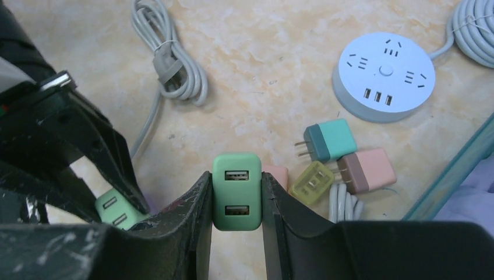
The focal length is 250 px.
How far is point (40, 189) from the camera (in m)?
0.174
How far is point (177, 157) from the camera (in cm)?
30.0
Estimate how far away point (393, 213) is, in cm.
26.7
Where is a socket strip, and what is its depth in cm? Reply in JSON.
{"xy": [385, 72], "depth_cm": 28.6}
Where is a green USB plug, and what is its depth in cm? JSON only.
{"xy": [237, 168], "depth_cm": 12.9}
